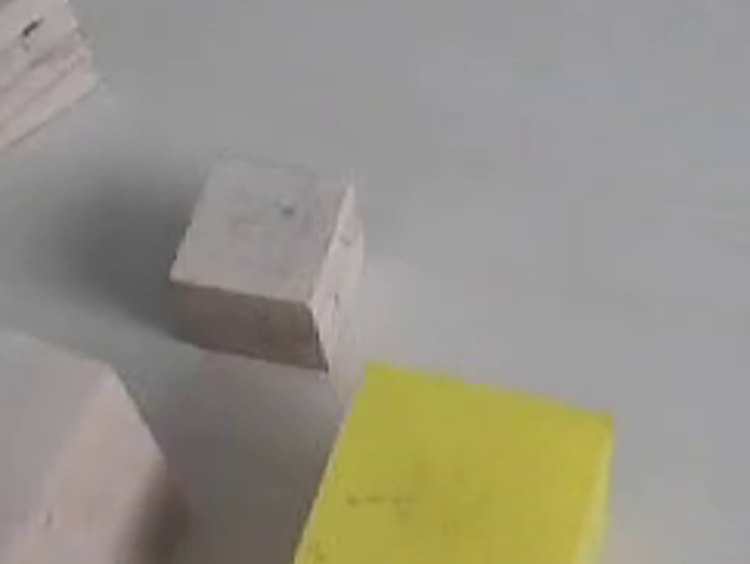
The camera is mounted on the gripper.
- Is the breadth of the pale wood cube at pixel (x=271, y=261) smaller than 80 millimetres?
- Yes
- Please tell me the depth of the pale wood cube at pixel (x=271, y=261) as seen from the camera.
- Estimated at 395 millimetres.
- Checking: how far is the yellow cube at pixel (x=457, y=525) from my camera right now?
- It's roughly 336 millimetres from the lens.
